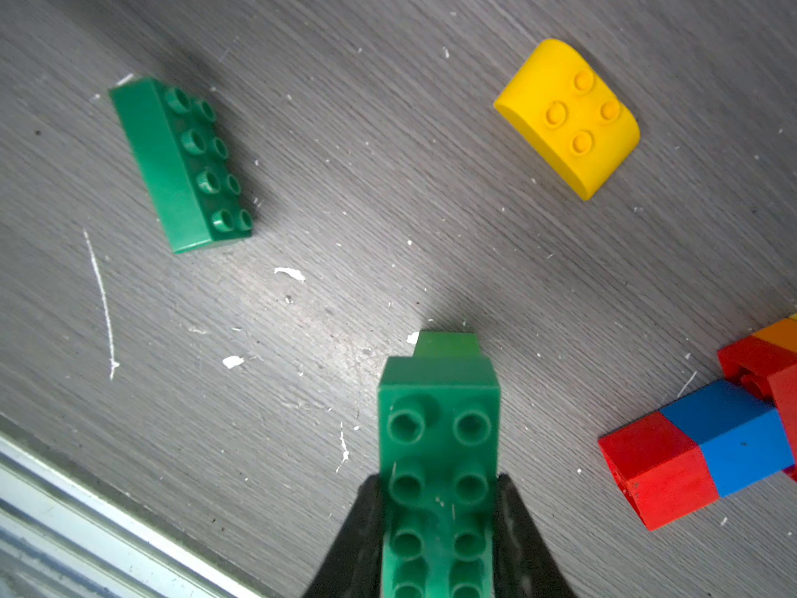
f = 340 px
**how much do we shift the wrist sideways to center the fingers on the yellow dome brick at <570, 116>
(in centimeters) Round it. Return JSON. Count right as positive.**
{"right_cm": 5}

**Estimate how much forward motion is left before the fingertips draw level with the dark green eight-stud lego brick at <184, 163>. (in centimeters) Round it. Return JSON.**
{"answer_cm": 8}

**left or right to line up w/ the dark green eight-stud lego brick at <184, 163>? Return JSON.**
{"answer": "left"}

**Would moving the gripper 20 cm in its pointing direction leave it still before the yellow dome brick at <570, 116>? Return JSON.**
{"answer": false}

